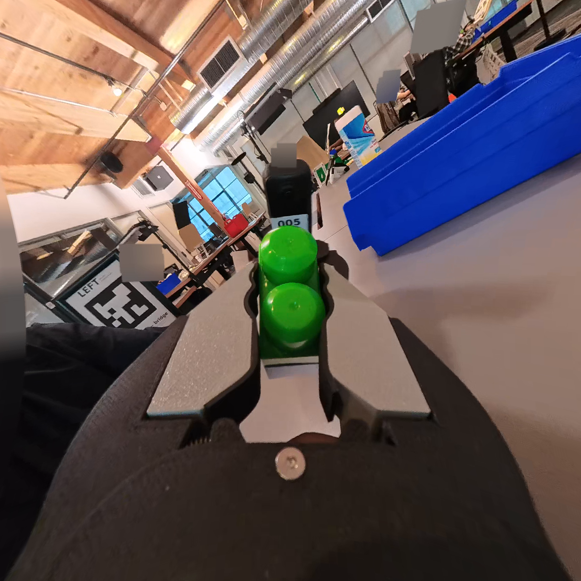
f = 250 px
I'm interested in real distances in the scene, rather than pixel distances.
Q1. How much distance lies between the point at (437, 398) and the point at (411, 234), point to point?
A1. That's roughly 0.34 m.

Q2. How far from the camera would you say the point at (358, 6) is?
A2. Around 4.64 m.

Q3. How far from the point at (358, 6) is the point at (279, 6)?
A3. I'd say 2.39 m.

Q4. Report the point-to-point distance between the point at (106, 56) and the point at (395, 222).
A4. ~4.60 m

